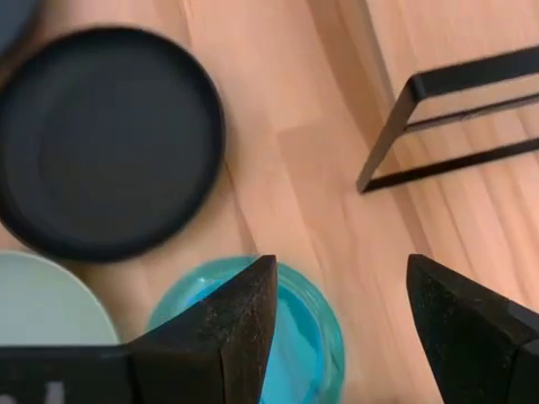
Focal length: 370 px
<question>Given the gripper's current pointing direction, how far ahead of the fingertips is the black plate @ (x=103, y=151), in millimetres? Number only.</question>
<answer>204</answer>
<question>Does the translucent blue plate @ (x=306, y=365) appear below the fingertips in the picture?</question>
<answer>Yes.</answer>
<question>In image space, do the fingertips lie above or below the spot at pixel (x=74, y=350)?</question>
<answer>Above.</answer>
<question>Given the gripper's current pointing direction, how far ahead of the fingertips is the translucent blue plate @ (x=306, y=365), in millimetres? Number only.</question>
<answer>131</answer>
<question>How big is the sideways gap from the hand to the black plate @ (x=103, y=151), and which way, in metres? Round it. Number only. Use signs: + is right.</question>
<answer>-0.18</answer>
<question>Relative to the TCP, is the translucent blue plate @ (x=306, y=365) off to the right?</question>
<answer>No.</answer>
